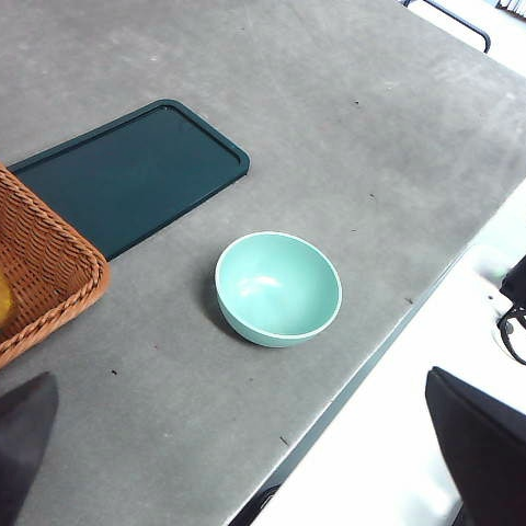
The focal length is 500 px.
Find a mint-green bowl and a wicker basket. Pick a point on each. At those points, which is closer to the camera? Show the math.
Mint-green bowl: at (277, 287), depth ≈ 51.3 cm
Wicker basket: at (56, 273), depth ≈ 45.8 cm
Compare the depths: 45.8 < 51.3
Closer to the camera: wicker basket
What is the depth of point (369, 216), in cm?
62.1
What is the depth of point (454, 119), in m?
0.793
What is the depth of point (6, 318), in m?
0.405
